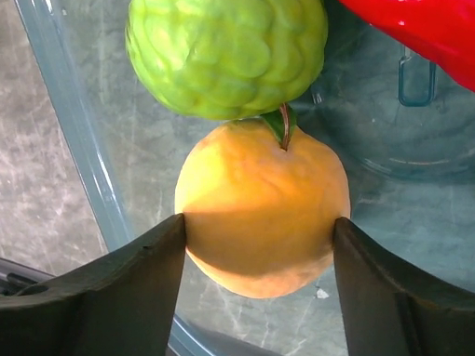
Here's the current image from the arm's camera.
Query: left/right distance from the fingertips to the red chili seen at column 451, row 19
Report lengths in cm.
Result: Right: 5.7 centimetres
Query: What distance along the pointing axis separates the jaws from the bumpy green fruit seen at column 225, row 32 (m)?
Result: About 0.023 metres
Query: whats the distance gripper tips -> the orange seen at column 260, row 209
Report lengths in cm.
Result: About 1.9 centimetres
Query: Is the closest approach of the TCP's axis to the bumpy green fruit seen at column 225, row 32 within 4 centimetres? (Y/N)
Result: N
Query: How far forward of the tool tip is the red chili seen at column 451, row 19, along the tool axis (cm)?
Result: About 2.2 centimetres
